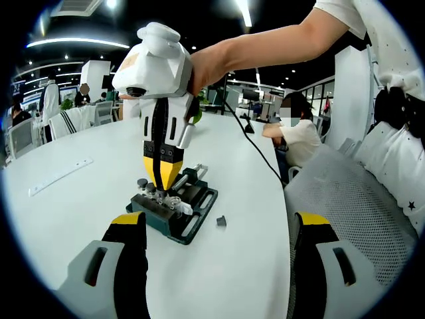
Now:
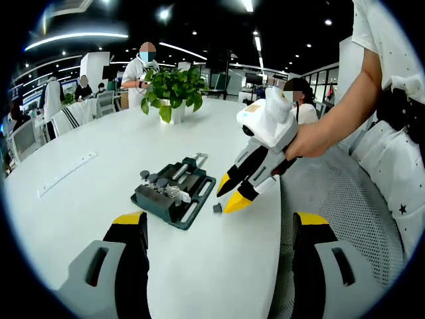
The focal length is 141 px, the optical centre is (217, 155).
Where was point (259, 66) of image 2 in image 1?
[256, 82]
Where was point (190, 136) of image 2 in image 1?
[189, 148]
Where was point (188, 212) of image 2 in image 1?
[189, 226]
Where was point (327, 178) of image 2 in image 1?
[333, 186]
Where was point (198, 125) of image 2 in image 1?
[197, 138]
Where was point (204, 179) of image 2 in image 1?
[205, 191]
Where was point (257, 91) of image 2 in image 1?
[254, 107]
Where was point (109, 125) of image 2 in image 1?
[106, 133]
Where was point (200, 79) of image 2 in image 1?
[201, 92]
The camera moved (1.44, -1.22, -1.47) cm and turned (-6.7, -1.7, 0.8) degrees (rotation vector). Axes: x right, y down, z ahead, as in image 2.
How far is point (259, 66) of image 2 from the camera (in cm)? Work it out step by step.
Match in image 1: (256, 82)
Lens distortion: too large to triangulate
Depth by eye ≈ 501.9 cm
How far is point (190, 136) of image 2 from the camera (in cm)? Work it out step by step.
Match in image 1: (189, 148)
Lens distortion: small
Without the rotation = (189, 148) rotated by (6.7, 1.7, -0.8) degrees = (193, 132)
Disparity in y = 132 − 136 = -4 px, too small to triangulate
Depth by eye ≈ 56.3 cm
